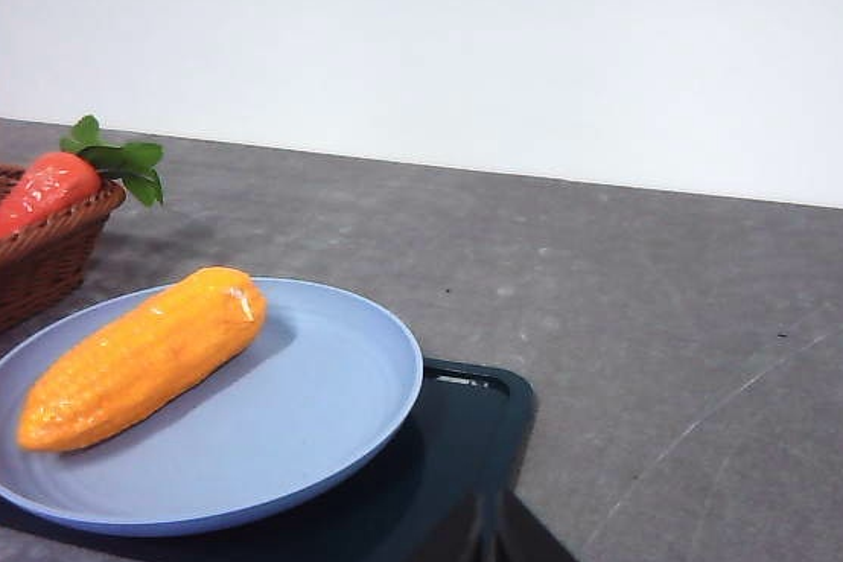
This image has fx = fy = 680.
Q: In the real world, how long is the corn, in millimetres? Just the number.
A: 131
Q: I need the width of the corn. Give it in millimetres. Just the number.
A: 46
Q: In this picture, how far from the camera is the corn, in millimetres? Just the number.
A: 313
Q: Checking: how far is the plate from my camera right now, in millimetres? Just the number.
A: 342
